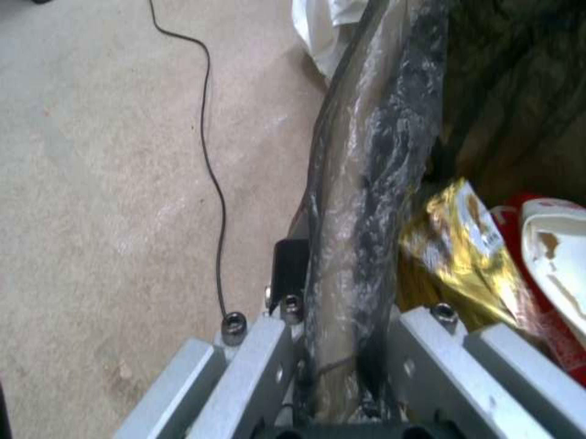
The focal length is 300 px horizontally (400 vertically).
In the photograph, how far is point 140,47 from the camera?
92.7 cm

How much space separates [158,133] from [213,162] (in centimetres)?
17.2

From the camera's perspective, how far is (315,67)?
855 mm

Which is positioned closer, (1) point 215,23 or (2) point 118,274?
(2) point 118,274

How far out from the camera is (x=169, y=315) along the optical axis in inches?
19.89

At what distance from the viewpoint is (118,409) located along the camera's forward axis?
435 mm

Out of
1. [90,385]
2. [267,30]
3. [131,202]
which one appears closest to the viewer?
[90,385]

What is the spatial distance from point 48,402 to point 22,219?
0.331 m

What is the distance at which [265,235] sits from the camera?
58.5cm

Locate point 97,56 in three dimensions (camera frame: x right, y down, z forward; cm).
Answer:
(-59.6, -38.1, 91.0)

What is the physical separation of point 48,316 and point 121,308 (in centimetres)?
12.2

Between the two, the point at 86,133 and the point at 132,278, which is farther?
the point at 86,133

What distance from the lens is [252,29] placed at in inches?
38.12

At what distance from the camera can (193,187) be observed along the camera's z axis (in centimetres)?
64.5

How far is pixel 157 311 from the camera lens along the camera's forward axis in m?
0.509

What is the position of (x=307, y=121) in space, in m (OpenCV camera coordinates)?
(0.041, -0.186, 0.745)

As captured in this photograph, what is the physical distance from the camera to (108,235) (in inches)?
23.12

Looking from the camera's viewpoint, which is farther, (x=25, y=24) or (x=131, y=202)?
(x=25, y=24)

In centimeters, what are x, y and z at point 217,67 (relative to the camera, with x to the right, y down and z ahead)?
(-21.6, -33.6, 86.9)

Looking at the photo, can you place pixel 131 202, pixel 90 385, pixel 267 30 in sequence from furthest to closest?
pixel 267 30
pixel 131 202
pixel 90 385

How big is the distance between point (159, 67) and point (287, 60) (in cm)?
37.9

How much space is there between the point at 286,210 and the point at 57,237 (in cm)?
45.7

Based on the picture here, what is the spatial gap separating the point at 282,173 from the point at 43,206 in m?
0.511
